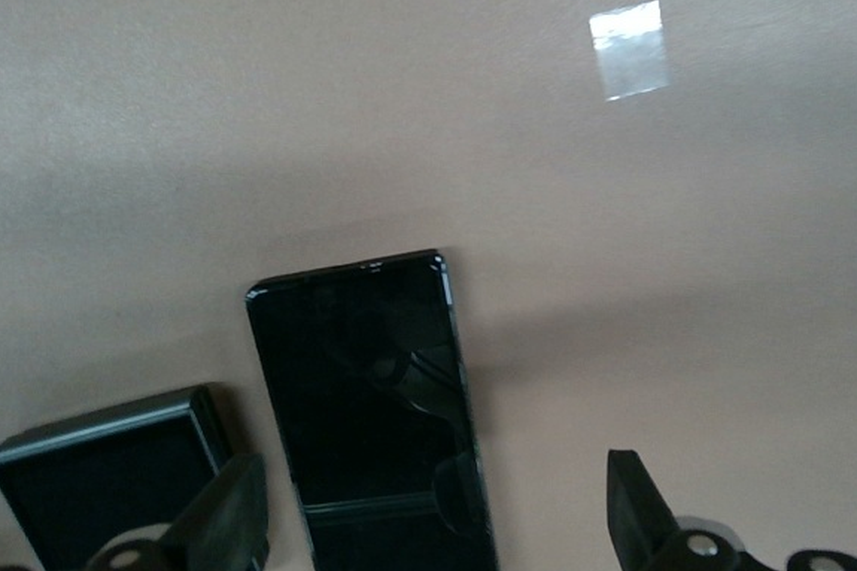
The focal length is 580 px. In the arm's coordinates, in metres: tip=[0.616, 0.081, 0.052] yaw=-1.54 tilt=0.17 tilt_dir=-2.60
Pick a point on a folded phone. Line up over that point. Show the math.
Folded phone: pixel (106, 477)
Spot straight below the gripper: (436, 385)
Error right in the image: about -0.120 m
Error up in the image: about -0.029 m
Image right, in the arm's axes = (cos(yaw), sin(yaw)) = (cos(-1.54), sin(-1.54)) = (0.031, -1.000)
Image up, in the arm's axes = (-sin(yaw), cos(yaw)) = (1.000, 0.031)
Move = error right * image right + error up * image up = -0.120 * (0.031, -1.000) + (-0.029) * (1.000, 0.031) = (-0.033, 0.119) m
Target = tip + move = (0.616, 0.081) + (-0.033, 0.119) = (0.583, 0.200) m
Distance to move = sqrt((-0.033)^2 + 0.119^2) = 0.123 m
Lined up already (within 0.02 m)? 0.123 >= 0.02, so no
